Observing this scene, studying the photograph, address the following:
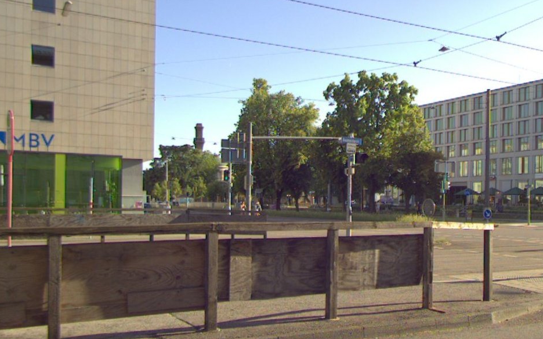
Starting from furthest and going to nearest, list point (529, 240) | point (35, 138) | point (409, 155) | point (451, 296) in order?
point (409, 155), point (35, 138), point (529, 240), point (451, 296)

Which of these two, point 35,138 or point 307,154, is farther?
point 307,154

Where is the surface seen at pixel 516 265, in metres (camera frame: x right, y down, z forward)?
(5.35, 2.01, 11.97)

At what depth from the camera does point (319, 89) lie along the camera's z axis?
67.3 m

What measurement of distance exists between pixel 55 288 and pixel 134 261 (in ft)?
2.33

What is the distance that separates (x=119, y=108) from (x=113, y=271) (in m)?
35.4

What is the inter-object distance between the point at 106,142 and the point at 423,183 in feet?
105

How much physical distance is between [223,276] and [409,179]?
183 ft

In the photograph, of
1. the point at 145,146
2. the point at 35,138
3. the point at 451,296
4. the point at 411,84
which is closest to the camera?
the point at 451,296

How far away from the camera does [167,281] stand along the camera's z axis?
568cm

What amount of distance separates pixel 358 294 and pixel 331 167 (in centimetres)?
6337

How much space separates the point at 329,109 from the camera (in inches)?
2831

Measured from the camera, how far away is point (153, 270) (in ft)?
18.5

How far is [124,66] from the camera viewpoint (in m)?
39.8

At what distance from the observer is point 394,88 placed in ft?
215

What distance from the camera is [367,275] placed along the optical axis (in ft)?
21.9

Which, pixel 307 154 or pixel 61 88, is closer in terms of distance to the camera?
pixel 61 88

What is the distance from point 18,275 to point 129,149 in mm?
35370

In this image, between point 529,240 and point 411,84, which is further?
point 411,84

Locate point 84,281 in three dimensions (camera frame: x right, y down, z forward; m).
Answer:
(-1.69, 0.99, 5.38)

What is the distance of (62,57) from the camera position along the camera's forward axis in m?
38.2

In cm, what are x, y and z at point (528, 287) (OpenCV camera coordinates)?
(415, 184, 880)

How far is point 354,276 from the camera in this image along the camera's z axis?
6.65 m
